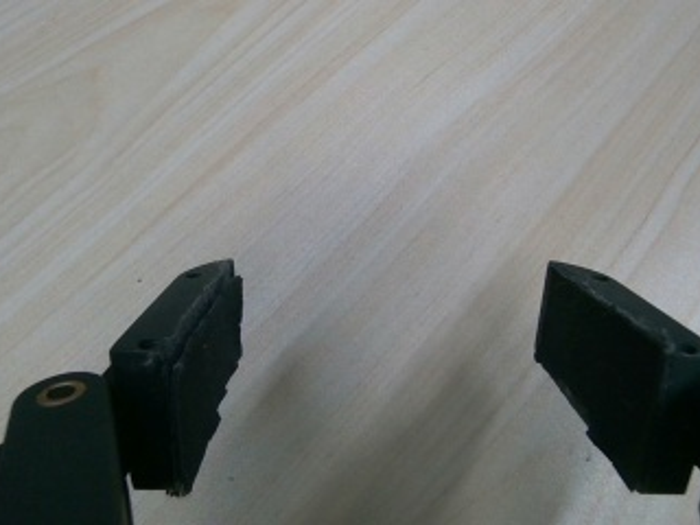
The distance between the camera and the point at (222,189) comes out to 14.5cm.
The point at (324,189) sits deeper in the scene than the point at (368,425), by 2.6cm.
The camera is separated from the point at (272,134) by 15.2cm.
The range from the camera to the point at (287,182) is 14.5cm.
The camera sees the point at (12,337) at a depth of 12.8cm.
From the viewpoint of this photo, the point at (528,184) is 14.4cm away.
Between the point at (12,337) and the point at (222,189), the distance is 7.0cm.
